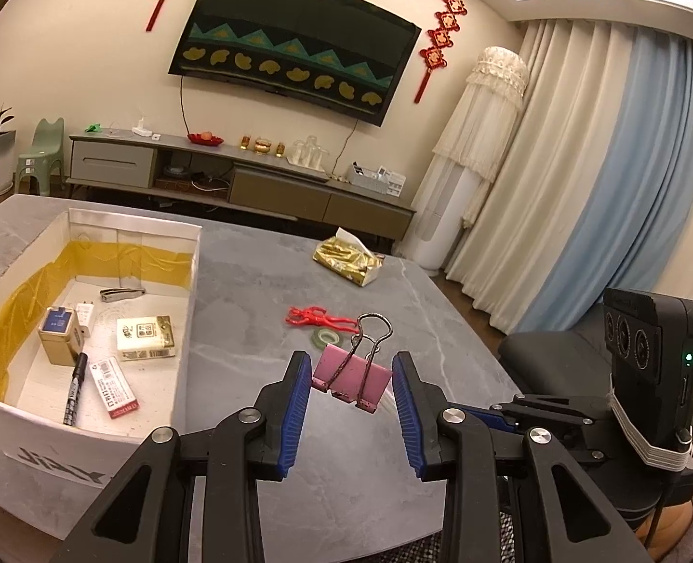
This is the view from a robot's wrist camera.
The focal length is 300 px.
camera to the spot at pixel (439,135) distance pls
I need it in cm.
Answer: Depth: 199.9 cm.
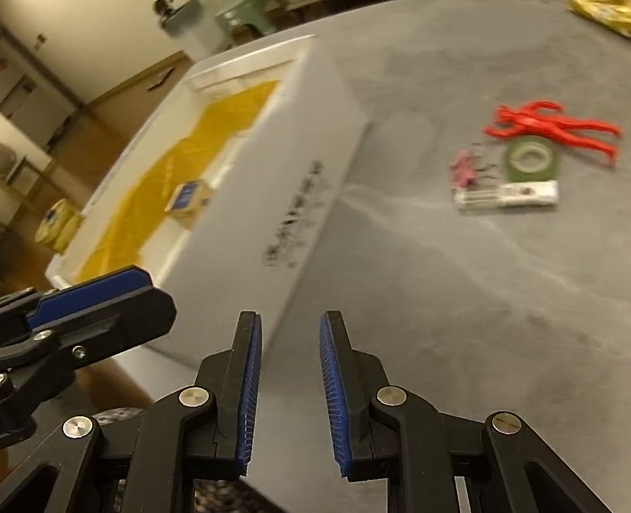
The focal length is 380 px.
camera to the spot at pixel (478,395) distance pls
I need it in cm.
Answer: Depth: 21.5 cm.
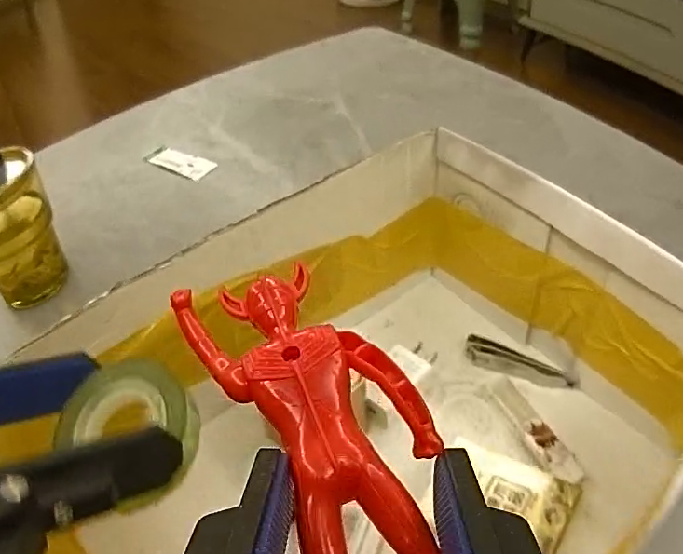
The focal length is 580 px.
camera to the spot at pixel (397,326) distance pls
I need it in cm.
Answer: Depth: 38.2 cm.
